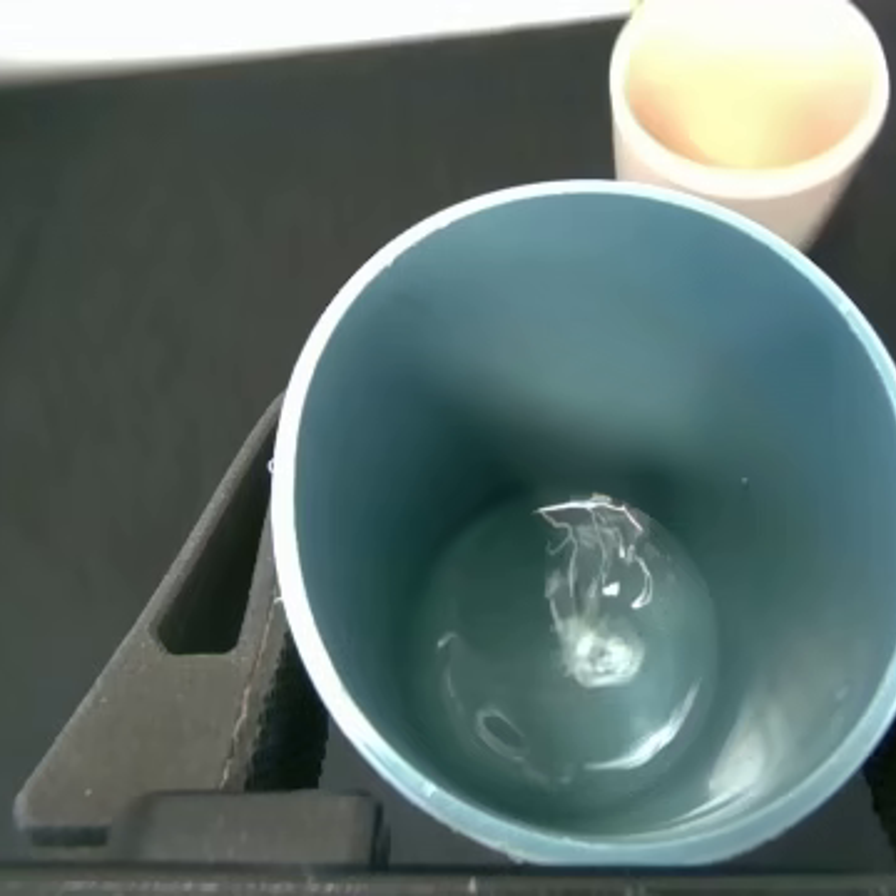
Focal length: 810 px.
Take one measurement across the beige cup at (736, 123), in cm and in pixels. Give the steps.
True span: about 7.5 cm
Edge pixels: (613, 123), (882, 123)
Span in pixels = 882 - 613 = 269 px
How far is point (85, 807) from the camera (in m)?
0.066
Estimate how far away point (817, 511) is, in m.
0.099
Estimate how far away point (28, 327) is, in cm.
37.0
